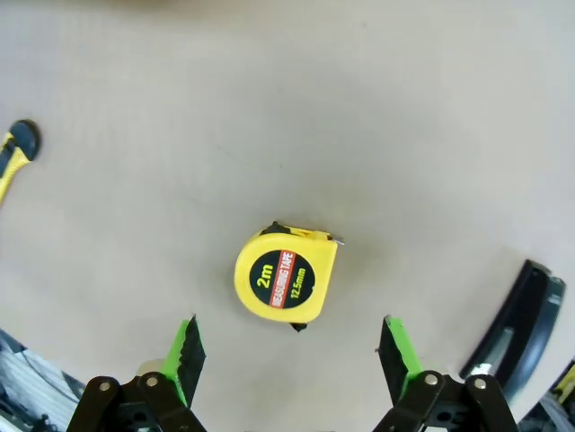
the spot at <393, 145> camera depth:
188 millimeters
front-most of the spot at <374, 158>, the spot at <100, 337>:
the spot at <374, 158>
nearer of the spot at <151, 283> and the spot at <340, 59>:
the spot at <340, 59>
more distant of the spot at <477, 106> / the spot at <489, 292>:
the spot at <489, 292>
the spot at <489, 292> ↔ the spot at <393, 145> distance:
141 millimeters
